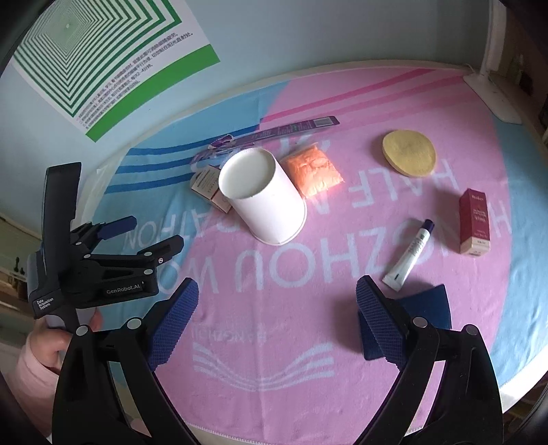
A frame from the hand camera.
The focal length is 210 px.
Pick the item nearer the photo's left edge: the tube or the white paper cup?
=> The white paper cup.
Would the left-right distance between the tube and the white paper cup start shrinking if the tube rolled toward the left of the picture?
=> Yes.
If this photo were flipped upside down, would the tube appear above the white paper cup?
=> Yes.
